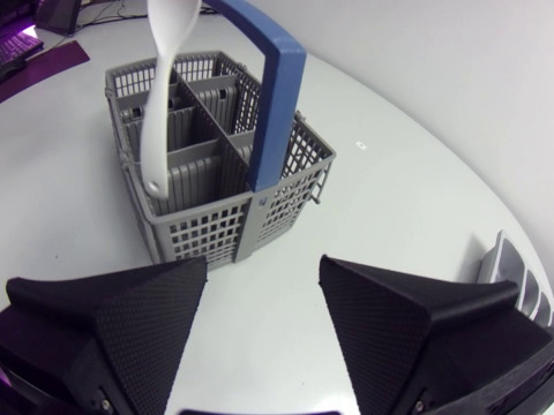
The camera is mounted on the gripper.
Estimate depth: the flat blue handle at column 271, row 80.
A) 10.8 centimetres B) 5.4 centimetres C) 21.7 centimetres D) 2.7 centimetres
A)

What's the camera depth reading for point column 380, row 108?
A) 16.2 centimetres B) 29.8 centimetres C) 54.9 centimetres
C)

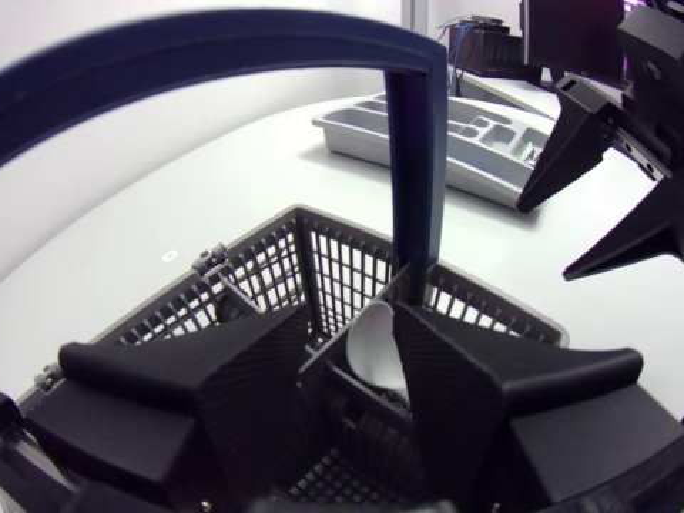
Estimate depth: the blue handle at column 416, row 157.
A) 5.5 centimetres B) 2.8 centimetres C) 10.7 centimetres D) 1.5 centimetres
C)

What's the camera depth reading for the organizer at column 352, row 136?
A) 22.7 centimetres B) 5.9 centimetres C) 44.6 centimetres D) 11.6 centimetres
C)

